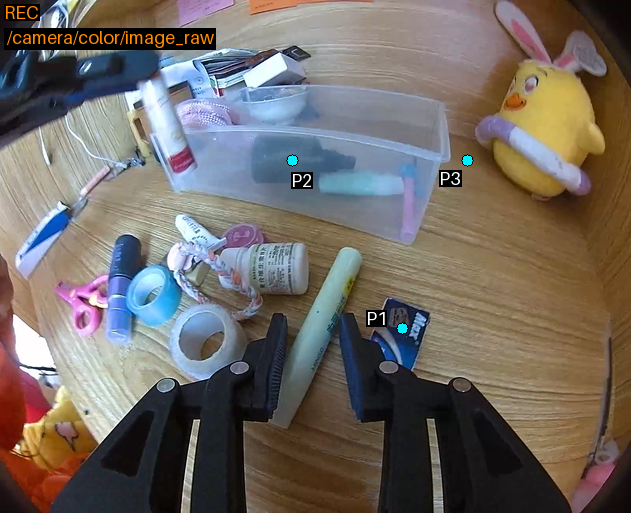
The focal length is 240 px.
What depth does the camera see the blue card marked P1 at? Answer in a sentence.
The scene depth at the blue card marked P1 is 117 mm.
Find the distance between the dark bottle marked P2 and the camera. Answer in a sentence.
The dark bottle marked P2 appears at a camera distance of 150 mm.
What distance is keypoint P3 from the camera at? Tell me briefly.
The camera is separated from keypoint P3 by 245 mm.
